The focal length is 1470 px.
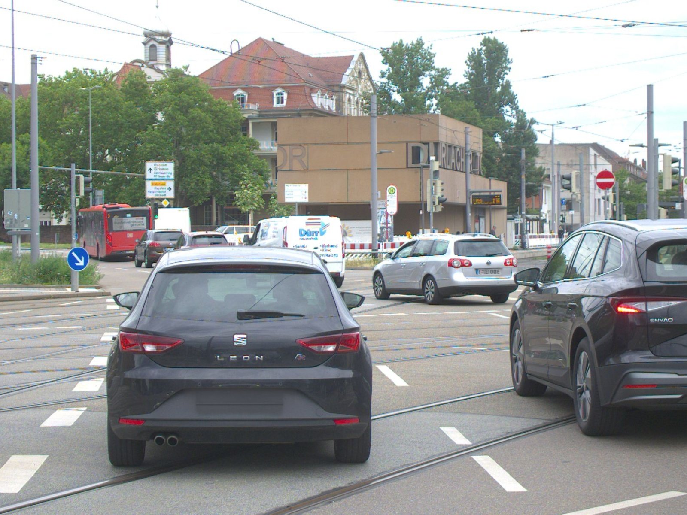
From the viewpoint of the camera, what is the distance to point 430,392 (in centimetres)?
1401

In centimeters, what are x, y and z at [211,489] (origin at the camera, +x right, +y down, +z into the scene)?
(-80, 139, 887)

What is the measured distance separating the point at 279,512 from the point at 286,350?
3.26ft

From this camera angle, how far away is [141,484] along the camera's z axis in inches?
358

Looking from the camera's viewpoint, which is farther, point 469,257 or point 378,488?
point 469,257

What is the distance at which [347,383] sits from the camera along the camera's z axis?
8.76 metres

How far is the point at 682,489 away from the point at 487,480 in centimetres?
116

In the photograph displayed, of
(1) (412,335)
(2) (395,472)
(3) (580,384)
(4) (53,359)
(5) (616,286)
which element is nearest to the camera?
(2) (395,472)

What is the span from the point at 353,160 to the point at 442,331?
190 feet

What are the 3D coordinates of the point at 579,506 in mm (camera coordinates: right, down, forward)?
(1308, 1372, 8189)

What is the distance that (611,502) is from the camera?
27.3ft

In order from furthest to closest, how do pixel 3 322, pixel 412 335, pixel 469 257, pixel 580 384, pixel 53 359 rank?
pixel 469 257
pixel 3 322
pixel 412 335
pixel 53 359
pixel 580 384

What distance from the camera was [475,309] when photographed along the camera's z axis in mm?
28495

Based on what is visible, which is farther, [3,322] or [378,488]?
[3,322]

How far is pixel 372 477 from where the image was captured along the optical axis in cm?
920

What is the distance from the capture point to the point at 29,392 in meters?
14.1

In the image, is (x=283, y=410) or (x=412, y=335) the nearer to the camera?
(x=283, y=410)

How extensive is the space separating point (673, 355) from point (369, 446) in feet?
7.66

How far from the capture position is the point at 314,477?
9.08 meters

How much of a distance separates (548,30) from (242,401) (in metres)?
24.0

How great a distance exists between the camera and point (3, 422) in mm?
11873

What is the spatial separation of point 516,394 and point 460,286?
1650 cm

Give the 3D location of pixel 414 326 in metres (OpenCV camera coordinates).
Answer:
(1.14, 1.10, 23.67)
